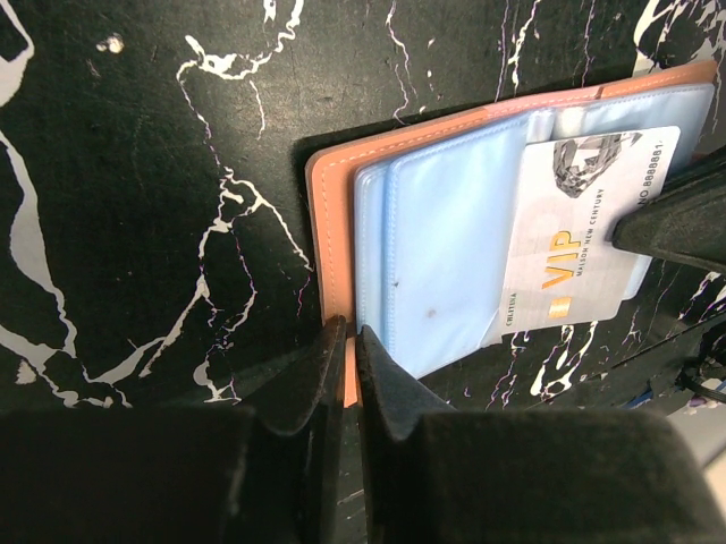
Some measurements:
- Can you tell me the distance from the gripper's fingers to the white VIP card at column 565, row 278 in m? Reply in plain English.
- About 0.093 m from the white VIP card.
